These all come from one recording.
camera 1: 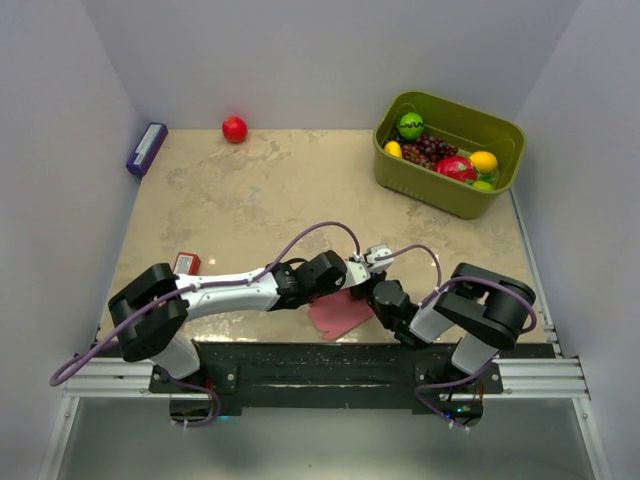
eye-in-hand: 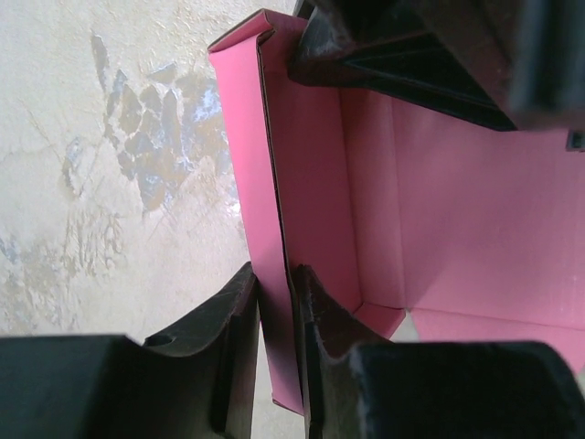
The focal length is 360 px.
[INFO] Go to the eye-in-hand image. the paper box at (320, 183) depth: 14 centimetres
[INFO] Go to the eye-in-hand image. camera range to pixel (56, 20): 23 centimetres
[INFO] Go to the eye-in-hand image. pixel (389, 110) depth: 15 centimetres
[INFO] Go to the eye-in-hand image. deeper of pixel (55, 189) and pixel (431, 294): pixel (55, 189)
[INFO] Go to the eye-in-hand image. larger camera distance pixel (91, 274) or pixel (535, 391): pixel (91, 274)
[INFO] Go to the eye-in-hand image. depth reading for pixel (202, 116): 21 centimetres
